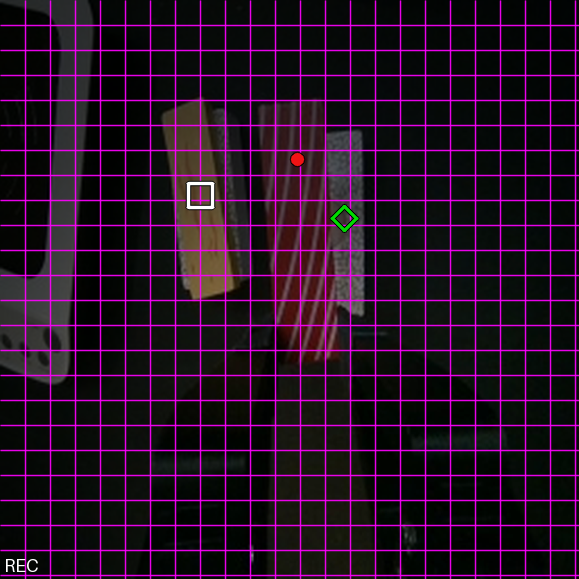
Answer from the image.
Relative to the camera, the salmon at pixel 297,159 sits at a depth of 12.9 centimeters.
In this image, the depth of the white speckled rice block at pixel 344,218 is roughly 17.7 centimeters.
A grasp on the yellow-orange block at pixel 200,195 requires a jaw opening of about 2.6 centimeters.
